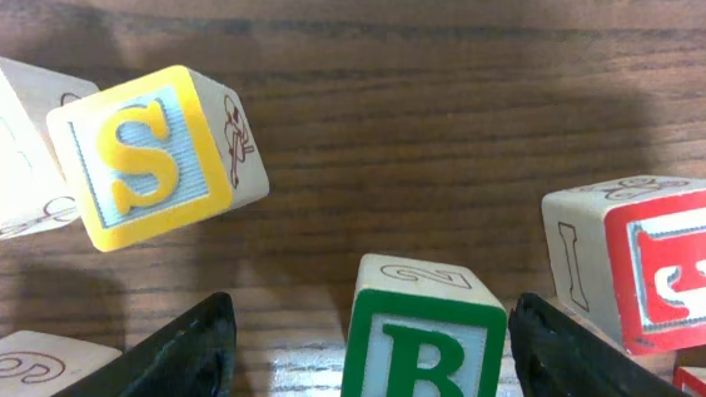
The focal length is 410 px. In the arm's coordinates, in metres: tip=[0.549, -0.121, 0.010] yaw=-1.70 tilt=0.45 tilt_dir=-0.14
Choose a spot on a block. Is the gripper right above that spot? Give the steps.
Block: pixel (426, 336)
Where the gripper would land: (365, 317)
Offset right in the picture ≈ 0.012 m
Offset up in the picture ≈ 0.003 m
Picture right, in the arm's axes = (cos(yaw), sin(yaw)) = (cos(-1.70), sin(-1.70)) = (-0.129, -0.992)
Picture up, in the arm's axes = (-sin(yaw), cos(yaw)) = (0.992, -0.129)
Move = offset right × picture right + offset up × picture up = 0.012 × (-0.129, -0.992) + 0.003 × (0.992, -0.129) = (0.001, -0.012) m
New position = tip + move = (0.549, -0.121) + (0.001, -0.012) = (0.550, -0.133) m
Distance to move = √(0.001² + (-0.012)²) = 0.012 m
Lined up (within 0.02 m)? 0.012 < 0.02, so yes
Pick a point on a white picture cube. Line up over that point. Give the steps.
White picture cube: pixel (18, 192)
Where the gripper would land: (365, 317)
Offset right in the picture ≈ -0.069 m
Offset up in the picture ≈ 0.029 m
Picture right, in the arm's axes = (cos(yaw), sin(yaw)) = (cos(-1.70), sin(-1.70)) = (-0.129, -0.992)
Picture up, in the arm's axes = (-sin(yaw), cos(yaw)) = (0.992, -0.129)
Move = offset right × picture right + offset up × picture up = -0.069 × (-0.129, -0.992) + 0.029 × (0.992, -0.129) = (0.038, 0.065) m
New position = tip + move = (0.549, -0.121) + (0.038, 0.065) = (0.587, -0.056) m
Distance to move = √(0.038² + 0.065²) = 0.075 m
Lined up to begin with (within 0.02 m)? 0.075 ≥ 0.02, so no
